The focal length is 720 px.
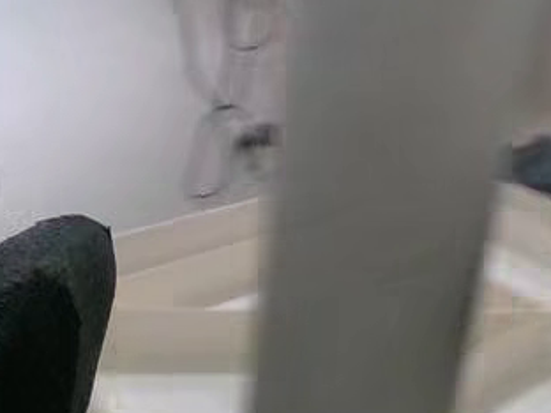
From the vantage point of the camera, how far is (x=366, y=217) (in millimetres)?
89

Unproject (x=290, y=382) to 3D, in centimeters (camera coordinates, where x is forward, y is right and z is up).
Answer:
(9.9, 0.2, -2.4)

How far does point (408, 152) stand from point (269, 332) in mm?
32

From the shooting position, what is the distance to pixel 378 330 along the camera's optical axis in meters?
0.094

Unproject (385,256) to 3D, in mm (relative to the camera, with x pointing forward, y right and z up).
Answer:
(91, 14, -6)

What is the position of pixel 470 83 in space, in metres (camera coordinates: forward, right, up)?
(0.084, 0.023, 0.015)

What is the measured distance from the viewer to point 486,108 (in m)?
0.087

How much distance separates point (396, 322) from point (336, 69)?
0.111ft

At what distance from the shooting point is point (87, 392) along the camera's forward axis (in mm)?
92

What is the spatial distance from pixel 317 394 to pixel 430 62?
0.046 m

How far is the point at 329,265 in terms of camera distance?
0.092 meters

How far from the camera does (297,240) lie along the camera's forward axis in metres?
0.093

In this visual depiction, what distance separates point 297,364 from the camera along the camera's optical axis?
3.84 inches

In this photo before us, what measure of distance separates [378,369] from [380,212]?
22 mm

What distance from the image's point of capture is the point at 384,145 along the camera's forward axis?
86 millimetres

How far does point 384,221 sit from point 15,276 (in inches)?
1.70

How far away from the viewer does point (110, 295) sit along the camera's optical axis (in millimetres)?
98
